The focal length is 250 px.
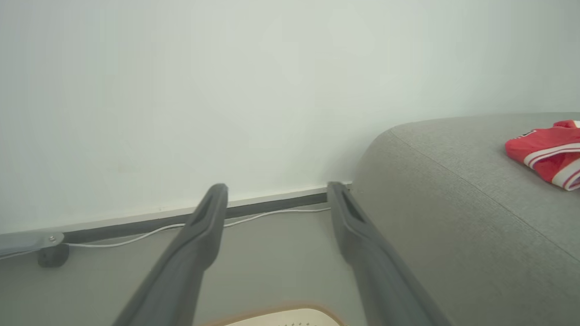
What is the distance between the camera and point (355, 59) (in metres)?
0.631

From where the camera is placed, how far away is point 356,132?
76.7cm

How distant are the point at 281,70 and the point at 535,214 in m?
0.525

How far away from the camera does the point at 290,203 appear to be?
834 mm

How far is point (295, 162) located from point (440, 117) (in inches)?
20.10

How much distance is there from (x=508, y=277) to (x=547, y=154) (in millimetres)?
201

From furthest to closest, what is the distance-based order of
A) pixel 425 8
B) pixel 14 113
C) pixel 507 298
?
pixel 425 8
pixel 14 113
pixel 507 298

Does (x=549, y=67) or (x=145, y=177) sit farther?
(x=549, y=67)

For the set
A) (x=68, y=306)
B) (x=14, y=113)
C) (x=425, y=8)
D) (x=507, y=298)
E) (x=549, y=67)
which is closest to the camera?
(x=507, y=298)

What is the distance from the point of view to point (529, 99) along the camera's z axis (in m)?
0.950

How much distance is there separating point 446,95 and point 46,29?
3.276ft

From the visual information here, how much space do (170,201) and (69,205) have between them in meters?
0.237

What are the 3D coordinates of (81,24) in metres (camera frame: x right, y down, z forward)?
(-0.366, -0.244, 0.418)

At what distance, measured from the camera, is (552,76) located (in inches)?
36.09

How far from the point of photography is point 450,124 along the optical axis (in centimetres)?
58.3

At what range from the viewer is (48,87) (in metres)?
0.449

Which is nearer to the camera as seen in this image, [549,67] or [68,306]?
[68,306]

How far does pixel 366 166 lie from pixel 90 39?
63.9 centimetres

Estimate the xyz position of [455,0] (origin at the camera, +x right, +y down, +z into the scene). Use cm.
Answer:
(41.6, -40.7, 62.4)

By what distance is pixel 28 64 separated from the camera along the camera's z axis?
1.372 ft

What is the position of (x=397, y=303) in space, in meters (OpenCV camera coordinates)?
(0.027, 0.035, 0.061)

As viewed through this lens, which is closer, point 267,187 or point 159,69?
point 159,69

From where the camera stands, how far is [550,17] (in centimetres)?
74.5
